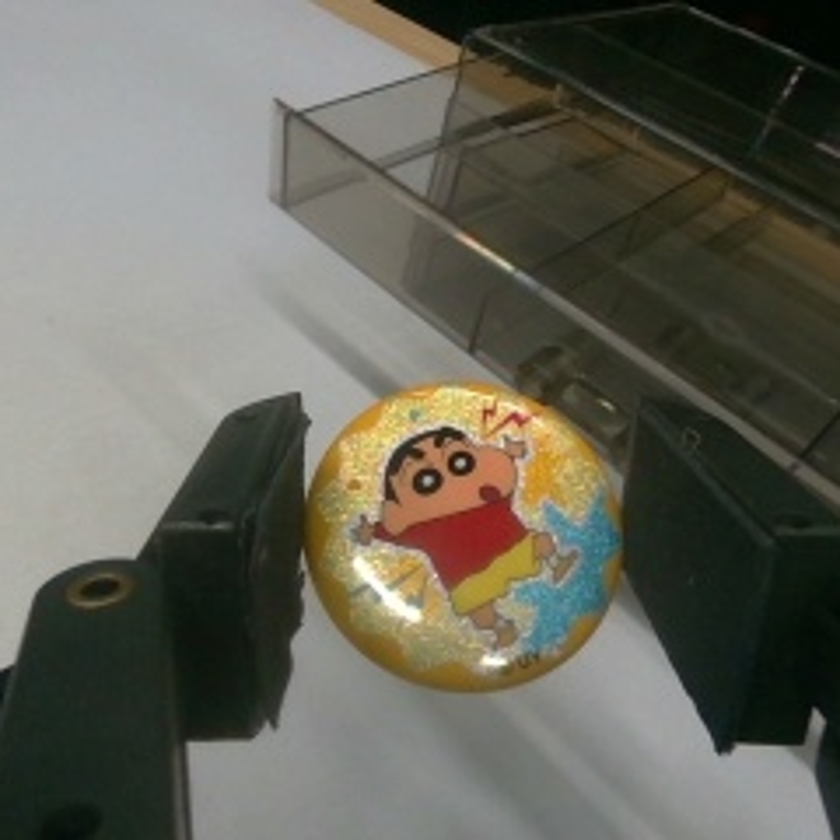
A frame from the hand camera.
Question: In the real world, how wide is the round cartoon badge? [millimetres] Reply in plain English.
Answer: 36 mm wide.

